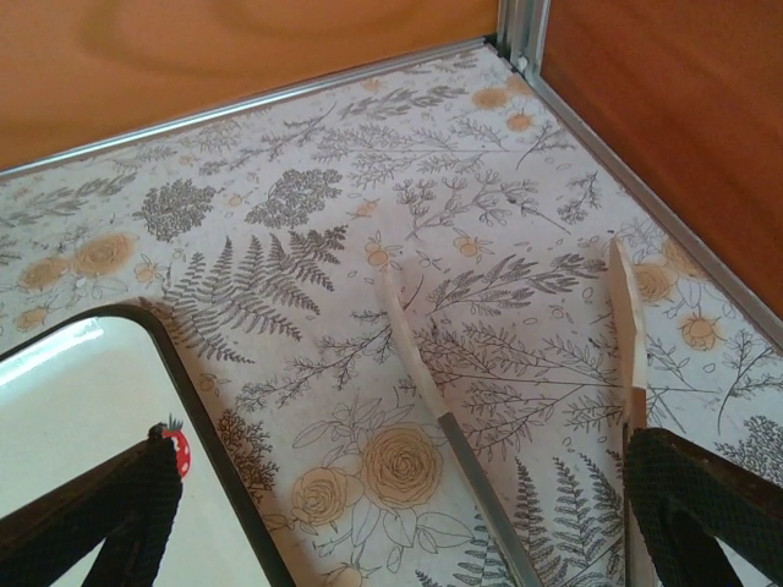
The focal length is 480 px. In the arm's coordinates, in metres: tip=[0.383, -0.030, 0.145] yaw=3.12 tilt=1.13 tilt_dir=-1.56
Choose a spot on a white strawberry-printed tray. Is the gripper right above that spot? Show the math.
White strawberry-printed tray: pixel (86, 390)
Spot straight below the gripper: (429, 564)
Gap right in the picture ≈ -0.185 m
Gap up in the picture ≈ 0.087 m
Picture right, in the arm's axes = (cos(yaw), sin(yaw)) = (cos(3.12), sin(3.12)) = (-1.000, 0.022)
Picture up, in the arm's axes = (-sin(yaw), cos(yaw)) = (-0.022, -1.000)
Move = gap right * picture right + gap up * picture up = -0.185 * (-1.000, 0.022) + 0.087 * (-0.022, -1.000) = (0.183, -0.091) m
Goal = tip + move = (0.383, -0.030) + (0.183, -0.091) = (0.566, -0.121) m
Length of the move = sqrt(0.183^2 + (-0.091)^2) = 0.204 m
Lined up (within 0.02 m)? 0.204 >= 0.02, so no
